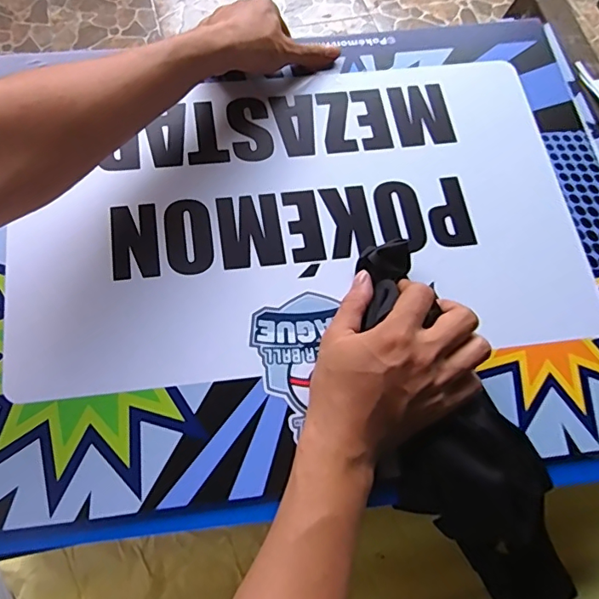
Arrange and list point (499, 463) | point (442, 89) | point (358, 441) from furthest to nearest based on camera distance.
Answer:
point (442, 89)
point (499, 463)
point (358, 441)

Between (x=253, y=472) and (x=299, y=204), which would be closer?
(x=253, y=472)

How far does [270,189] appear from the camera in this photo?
0.442 metres

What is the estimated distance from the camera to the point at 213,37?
369 mm

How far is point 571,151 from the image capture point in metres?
0.502

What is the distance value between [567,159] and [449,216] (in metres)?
0.133

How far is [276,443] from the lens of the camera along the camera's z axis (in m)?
0.394

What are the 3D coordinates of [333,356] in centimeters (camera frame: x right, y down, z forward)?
(2.2, 4.1, 38.0)

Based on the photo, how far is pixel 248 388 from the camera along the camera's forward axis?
0.398m

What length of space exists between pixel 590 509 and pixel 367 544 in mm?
212

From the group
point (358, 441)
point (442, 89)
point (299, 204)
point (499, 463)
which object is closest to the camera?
point (358, 441)

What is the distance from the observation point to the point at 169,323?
15.64 inches

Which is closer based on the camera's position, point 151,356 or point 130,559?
point 151,356

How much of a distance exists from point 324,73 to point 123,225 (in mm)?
254

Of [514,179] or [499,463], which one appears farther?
[514,179]

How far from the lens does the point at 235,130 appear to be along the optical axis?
45.1cm

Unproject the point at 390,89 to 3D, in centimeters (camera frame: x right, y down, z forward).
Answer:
(8.8, -21.0, 49.1)

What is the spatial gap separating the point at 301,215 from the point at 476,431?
8.51 inches

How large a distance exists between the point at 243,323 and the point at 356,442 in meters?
0.124

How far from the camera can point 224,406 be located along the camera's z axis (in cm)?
39.1

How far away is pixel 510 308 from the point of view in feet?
1.490

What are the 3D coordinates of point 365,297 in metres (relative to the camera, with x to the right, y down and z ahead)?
(0.049, -0.004, 0.408)

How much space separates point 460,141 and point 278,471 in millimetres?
343
